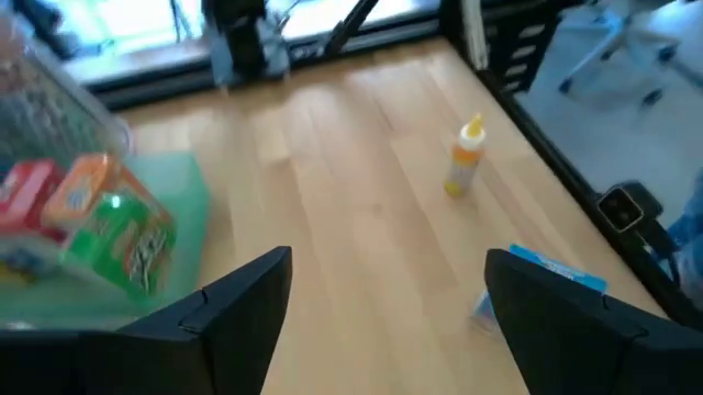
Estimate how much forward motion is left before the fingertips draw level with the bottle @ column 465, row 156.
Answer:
Close to 29.8 cm.
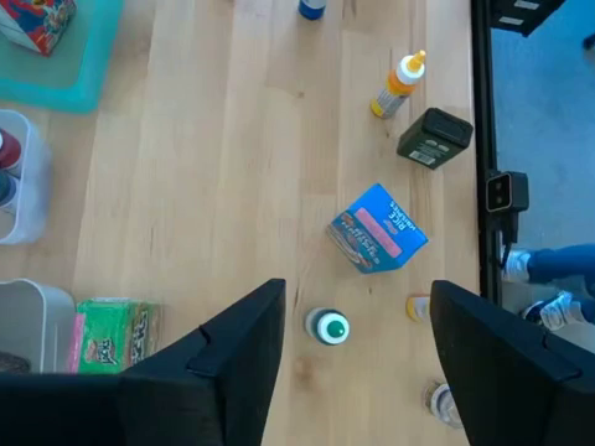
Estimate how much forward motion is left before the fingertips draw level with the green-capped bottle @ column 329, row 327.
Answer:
Close to 21.6 cm.
